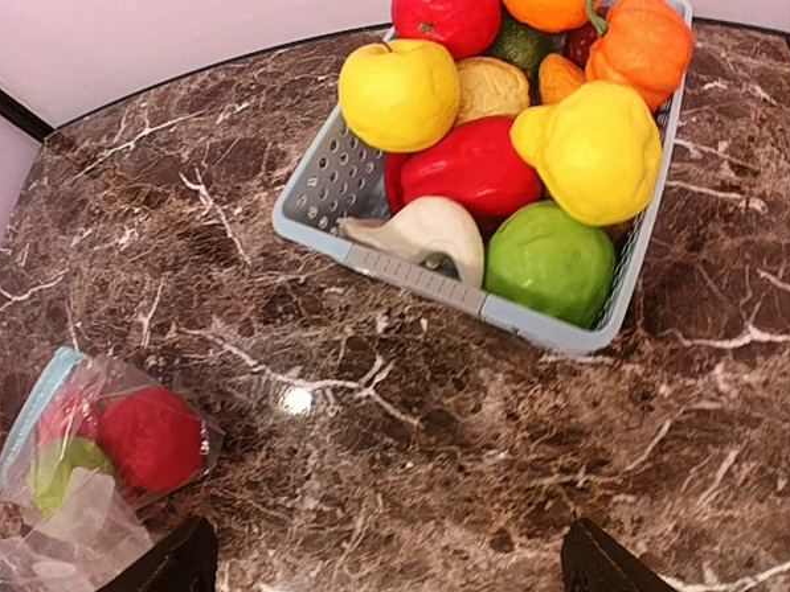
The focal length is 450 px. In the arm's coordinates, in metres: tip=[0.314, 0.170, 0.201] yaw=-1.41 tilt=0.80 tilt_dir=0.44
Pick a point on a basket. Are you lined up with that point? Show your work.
Basket: at (335, 184)
Going straight down, the gripper lands at: (475, 490)
Gap right in the image ≈ -0.079 m
Gap up in the image ≈ 0.203 m
Image right, in the arm's axes = (cos(yaw), sin(yaw)) = (cos(-1.41), sin(-1.41)) = (0.160, -0.987)
Image up, in the arm's axes = (-sin(yaw), cos(yaw)) = (0.987, 0.160)
Move = gap right * image right + gap up * image up = -0.079 * (0.160, -0.987) + 0.203 * (0.987, 0.160) = (0.188, 0.110) m
Goal = tip + move = (0.314, 0.170) + (0.188, 0.110) = (0.502, 0.280) m
Distance to move = sqrt(0.188^2 + 0.110^2) = 0.218 m
Lined up (within 0.02 m)? 0.218 >= 0.02, so no
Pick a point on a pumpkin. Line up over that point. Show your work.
Pumpkin: at (643, 49)
Going straight down, the gripper lands at: (475, 490)
Gap right in the image ≈ 0.125 m
Gap up in the image ≈ 0.218 m
Image right, in the arm's axes = (cos(yaw), sin(yaw)) = (cos(-1.41), sin(-1.41)) = (0.160, -0.987)
Image up, in the arm's axes = (-sin(yaw), cos(yaw)) = (0.987, 0.160)
Move = gap right * image right + gap up * image up = 0.125 * (0.160, -0.987) + 0.218 * (0.987, 0.160) = (0.235, -0.088) m
Goal = tip + move = (0.314, 0.170) + (0.235, -0.088) = (0.549, 0.082) m
Distance to move = sqrt(0.235^2 + (-0.088)^2) = 0.251 m
Already lined up (within 0.02 m)? 0.251 >= 0.02, so no
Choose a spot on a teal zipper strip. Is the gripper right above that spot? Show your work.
Teal zipper strip: at (66, 357)
Going straight down, the gripper lands at: (475, 490)
Gap right in the image ≈ -0.198 m
Gap up in the image ≈ 0.065 m
Image right, in the arm's axes = (cos(yaw), sin(yaw)) = (cos(-1.41), sin(-1.41)) = (0.160, -0.987)
Image up, in the arm's axes = (-sin(yaw), cos(yaw)) = (0.987, 0.160)
Move = gap right * image right + gap up * image up = -0.198 * (0.160, -0.987) + 0.065 * (0.987, 0.160) = (0.032, 0.206) m
Goal = tip + move = (0.314, 0.170) + (0.032, 0.206) = (0.346, 0.376) m
Distance to move = sqrt(0.032^2 + 0.206^2) = 0.208 m
Lined up (within 0.02 m)? 0.208 >= 0.02, so no
